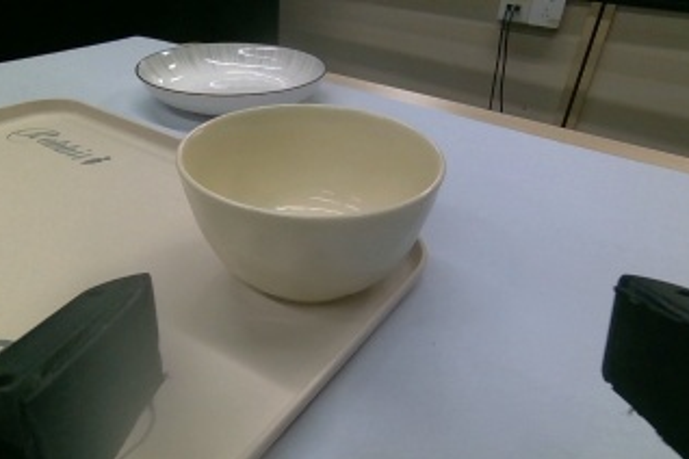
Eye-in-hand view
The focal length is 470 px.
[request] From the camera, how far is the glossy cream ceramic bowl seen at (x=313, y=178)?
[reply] 279mm
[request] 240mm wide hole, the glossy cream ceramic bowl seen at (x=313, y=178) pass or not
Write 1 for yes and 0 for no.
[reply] 1
